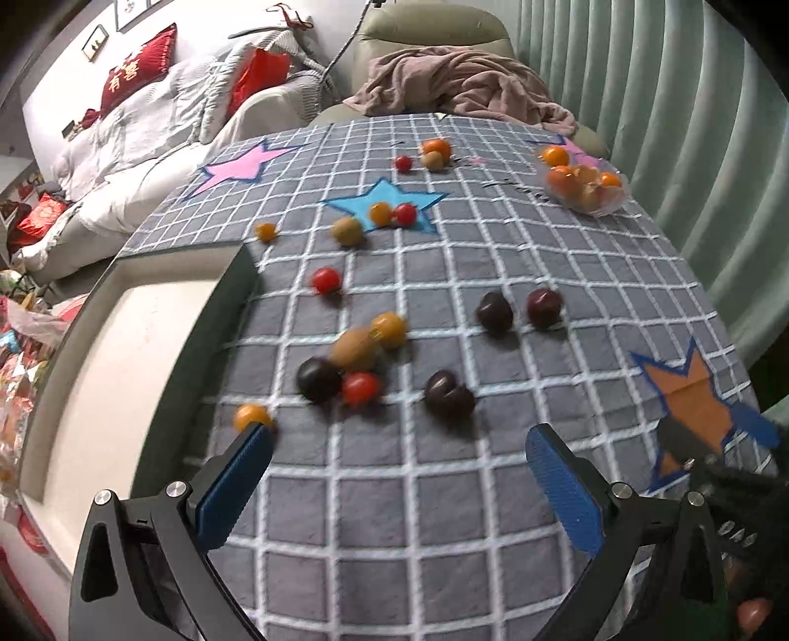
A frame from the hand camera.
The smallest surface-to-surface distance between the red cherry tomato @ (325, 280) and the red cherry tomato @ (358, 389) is 7.1 centimetres.
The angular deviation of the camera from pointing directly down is 38 deg.
